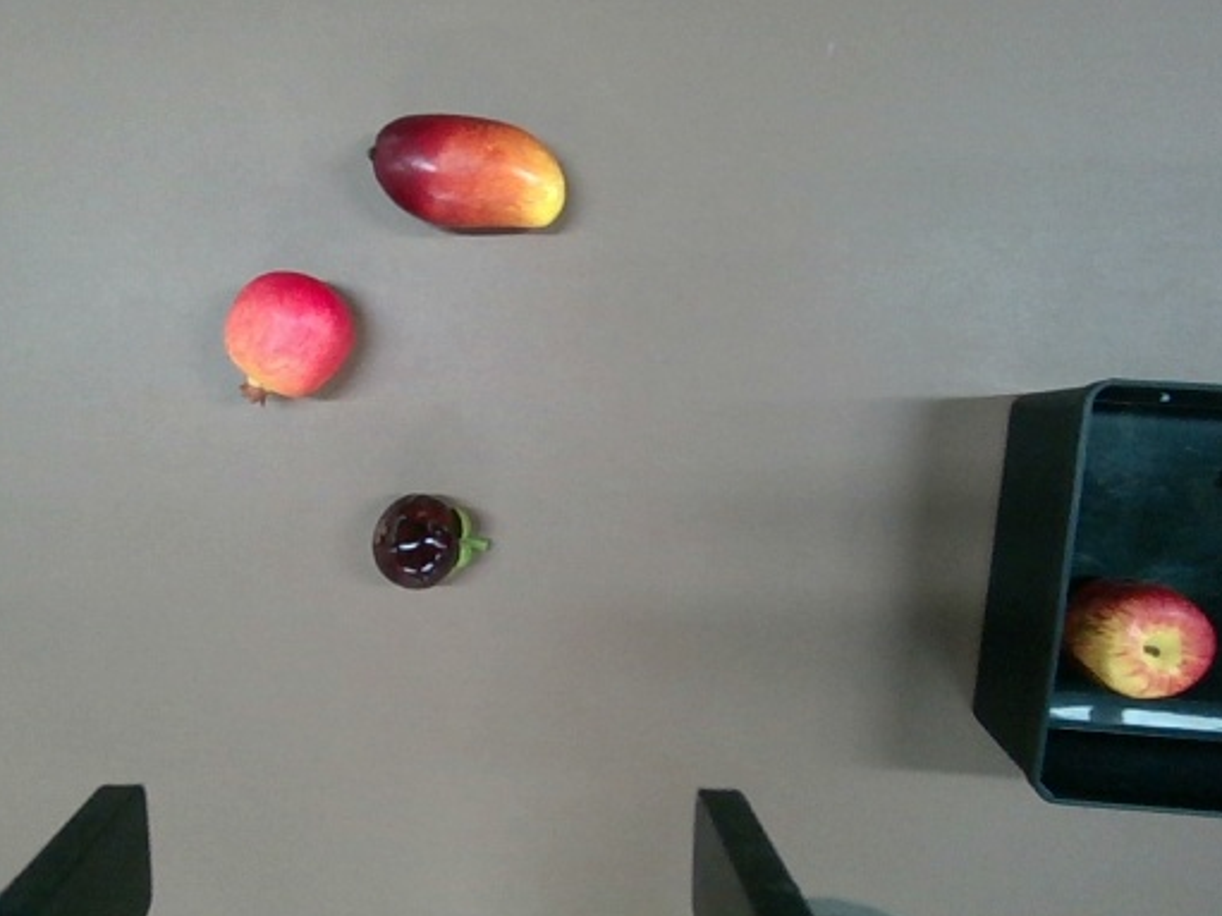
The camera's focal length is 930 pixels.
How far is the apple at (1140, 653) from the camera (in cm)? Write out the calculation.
True span ≈ 6.8 cm
Endpoints: (1140, 582), (1140, 697)
Apparent span = 697 − 582 = 115 px
Distance from the camera = focal length × true span / apparent span = 930 × 6.8 / 115 = 55.0 cm
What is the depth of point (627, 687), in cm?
64.1
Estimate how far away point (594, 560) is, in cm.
63.2
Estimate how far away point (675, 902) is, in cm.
65.6
